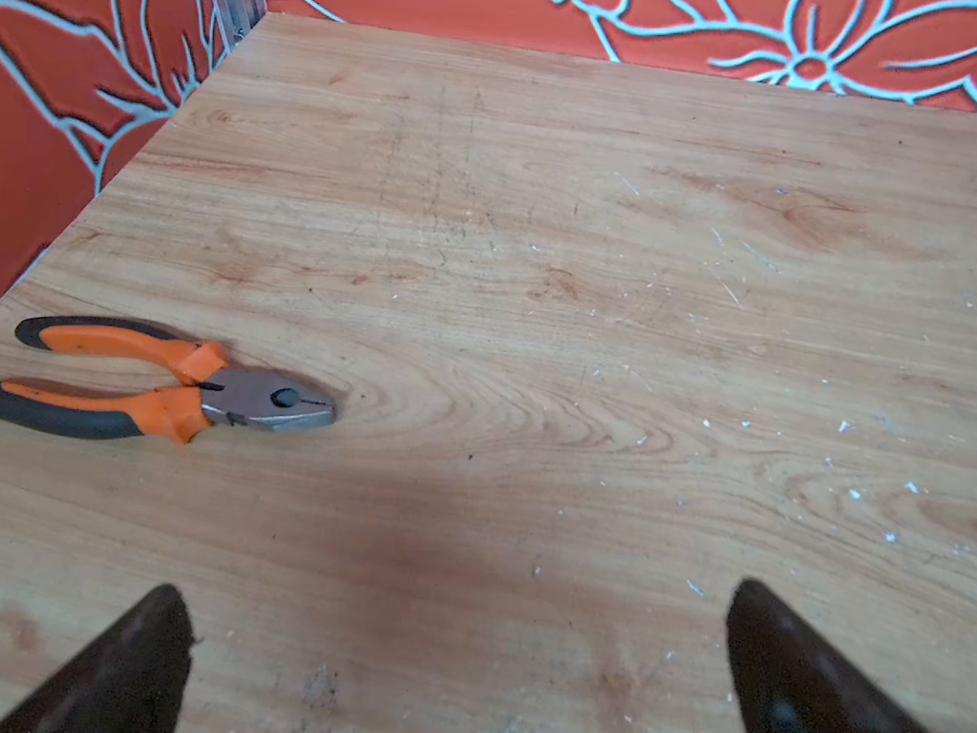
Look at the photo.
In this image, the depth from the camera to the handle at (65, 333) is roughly 26 cm.
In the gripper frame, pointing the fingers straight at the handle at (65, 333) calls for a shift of 19 cm to the left and 4 cm down.
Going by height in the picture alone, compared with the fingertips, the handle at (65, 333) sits higher.
